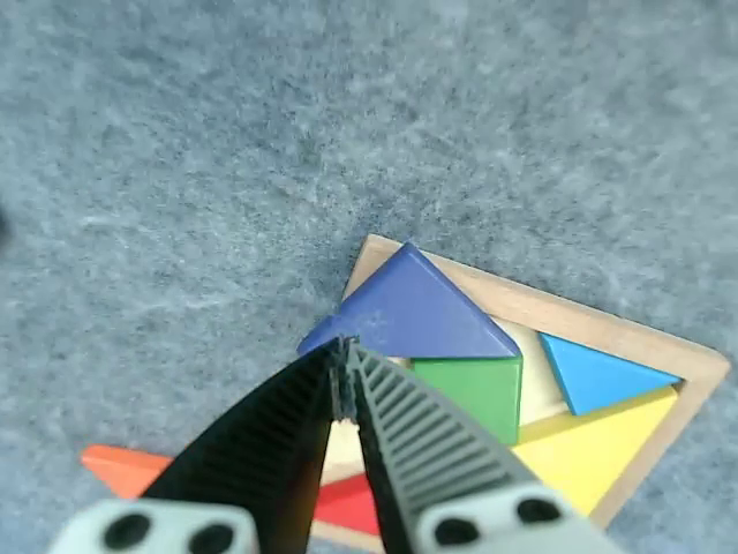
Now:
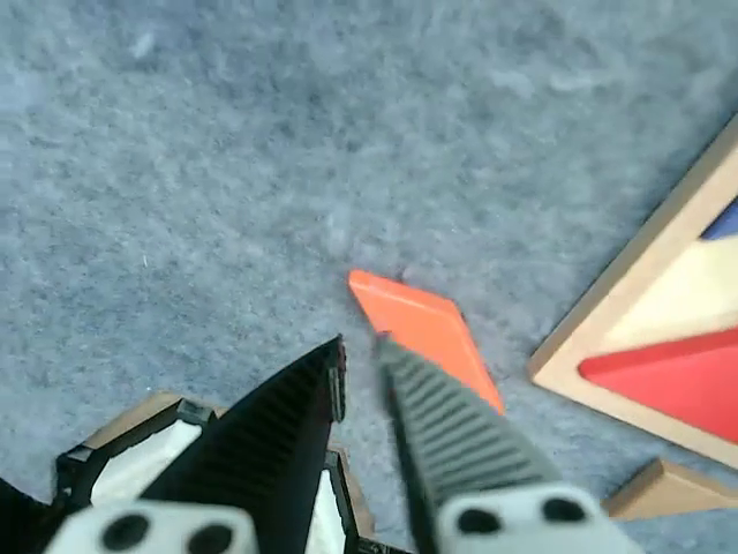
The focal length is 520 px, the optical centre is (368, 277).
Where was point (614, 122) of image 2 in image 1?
[252, 323]
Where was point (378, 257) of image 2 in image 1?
[112, 433]
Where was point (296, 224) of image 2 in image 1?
[38, 413]
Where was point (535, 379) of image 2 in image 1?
hidden
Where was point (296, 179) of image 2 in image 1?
[27, 381]
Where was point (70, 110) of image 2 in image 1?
out of view
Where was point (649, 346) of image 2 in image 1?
[350, 483]
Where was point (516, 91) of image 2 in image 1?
[170, 308]
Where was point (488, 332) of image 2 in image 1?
hidden
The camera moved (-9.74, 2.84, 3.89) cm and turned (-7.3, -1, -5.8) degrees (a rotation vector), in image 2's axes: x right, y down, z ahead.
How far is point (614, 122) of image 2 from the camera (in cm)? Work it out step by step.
Same point in image 1: (252, 323)
Lens distortion: small
With the camera's turn undone = (252, 323) rotated by (7.3, 1, 5.8) degrees = (261, 245)
Shift in x = 261 - 614 = -353 px
Pixels from centre = 261 - 368 = -107 px
Depth = (focal length * move right - pixels from centre * move ahead) / shift = (520 * (-9.74) - (-107) * 3.89) / (-353) = (-5064.8 - (-416.23)) / (-353) = -4648.57 / (-353) = 13.2 cm
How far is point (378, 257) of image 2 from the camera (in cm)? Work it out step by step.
Same point in image 1: (112, 433)
Lens distortion: small
With the camera's turn undone = (112, 433) rotated by (7.3, 1, 5.8) degrees = (119, 337)
Shift in x = 119 - 378 = -259 px
Pixels from centre = 119 - 368 = -249 px
Depth = (focal length * move right - pixels from centre * move ahead) / shift = (520 * (-9.74) - (-249) * 3.89) / (-259) = (-5064.8 - (-968.61)) / (-259) = -4096.19 / (-259) = 15.8 cm
